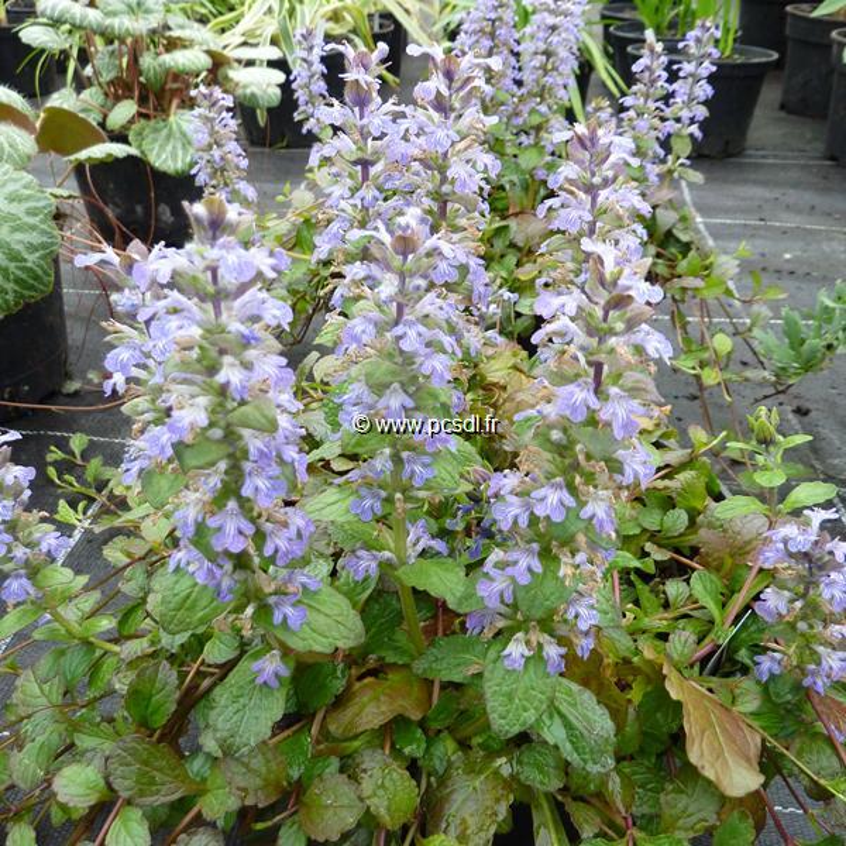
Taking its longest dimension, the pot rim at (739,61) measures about 6.0 in.
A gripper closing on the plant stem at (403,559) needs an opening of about 0.2 in.
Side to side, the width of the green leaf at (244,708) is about 1.1 in.
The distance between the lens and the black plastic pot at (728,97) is 50.9 in.
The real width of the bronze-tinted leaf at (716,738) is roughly 1.1 in.
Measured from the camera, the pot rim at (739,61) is 51.7 in away.
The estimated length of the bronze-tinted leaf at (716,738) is 2.6 in.
